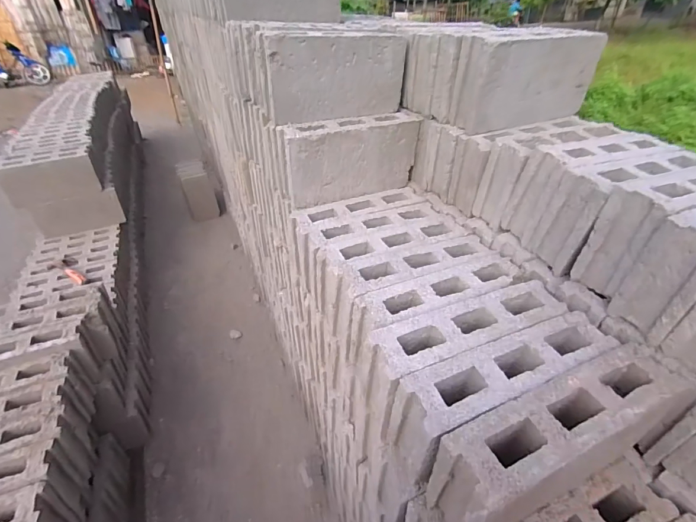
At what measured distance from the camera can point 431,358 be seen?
1.941 feet

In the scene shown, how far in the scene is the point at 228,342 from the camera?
1.94 meters

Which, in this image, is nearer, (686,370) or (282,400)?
(686,370)

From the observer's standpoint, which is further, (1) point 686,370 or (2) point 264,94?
(2) point 264,94

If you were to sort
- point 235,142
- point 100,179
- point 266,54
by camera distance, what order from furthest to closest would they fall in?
point 100,179 > point 235,142 > point 266,54

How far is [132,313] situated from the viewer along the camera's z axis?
1806mm

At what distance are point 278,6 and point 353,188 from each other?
2.140 ft

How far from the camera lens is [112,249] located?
184.5 centimetres

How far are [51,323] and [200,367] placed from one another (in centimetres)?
79.4

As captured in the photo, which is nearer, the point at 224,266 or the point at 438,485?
the point at 438,485

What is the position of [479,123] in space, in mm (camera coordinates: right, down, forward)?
(332, -345, 914)

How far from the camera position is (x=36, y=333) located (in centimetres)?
110.4

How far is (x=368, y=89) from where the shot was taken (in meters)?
1.02

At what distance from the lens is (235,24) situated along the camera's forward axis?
3.360 ft

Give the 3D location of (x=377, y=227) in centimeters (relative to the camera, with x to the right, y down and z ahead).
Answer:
(7.5, -8.6, 92.8)

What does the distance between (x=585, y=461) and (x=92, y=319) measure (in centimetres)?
140.4

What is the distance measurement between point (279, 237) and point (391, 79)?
610mm

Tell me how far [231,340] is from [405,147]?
1.41 metres

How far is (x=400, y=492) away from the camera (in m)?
0.63

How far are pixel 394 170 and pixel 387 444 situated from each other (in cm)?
75.5

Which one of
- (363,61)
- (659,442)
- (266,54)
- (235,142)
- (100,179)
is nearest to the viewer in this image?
(659,442)

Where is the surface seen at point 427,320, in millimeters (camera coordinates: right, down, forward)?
(142, 107, 653)

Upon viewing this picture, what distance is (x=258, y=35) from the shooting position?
878 mm
